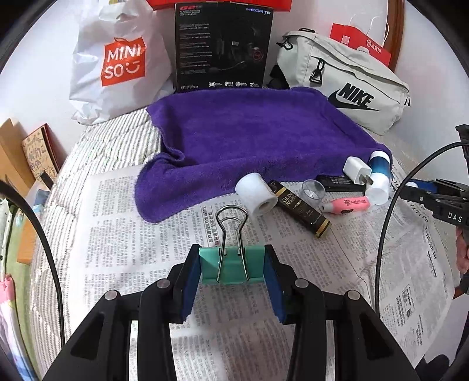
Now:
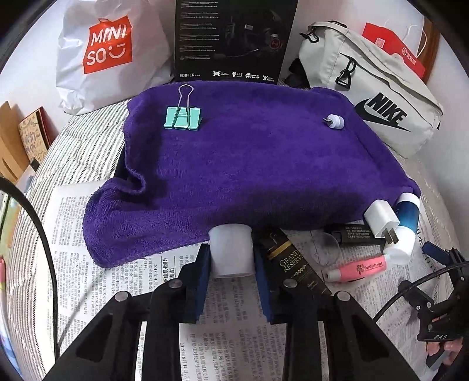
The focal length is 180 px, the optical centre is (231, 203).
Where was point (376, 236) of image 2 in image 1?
[355, 182]
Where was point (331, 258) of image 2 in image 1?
[322, 196]
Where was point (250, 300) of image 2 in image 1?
[271, 226]
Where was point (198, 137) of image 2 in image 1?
[210, 130]
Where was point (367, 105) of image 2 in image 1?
[338, 95]
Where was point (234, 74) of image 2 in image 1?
[226, 83]
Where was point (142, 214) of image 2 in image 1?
[191, 167]
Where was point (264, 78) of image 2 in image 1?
[251, 84]
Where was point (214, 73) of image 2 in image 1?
[210, 84]
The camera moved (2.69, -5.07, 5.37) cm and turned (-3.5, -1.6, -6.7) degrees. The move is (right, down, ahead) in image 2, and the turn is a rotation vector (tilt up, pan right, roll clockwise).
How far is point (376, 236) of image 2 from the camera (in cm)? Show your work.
Match in image 1: (355, 182)
Lens distortion: too large to triangulate
Depth by eye: about 12.9 cm
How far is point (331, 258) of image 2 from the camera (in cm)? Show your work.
Match in image 1: (322, 196)
Lens distortion: too large to triangulate
Depth by eye: about 13.2 cm
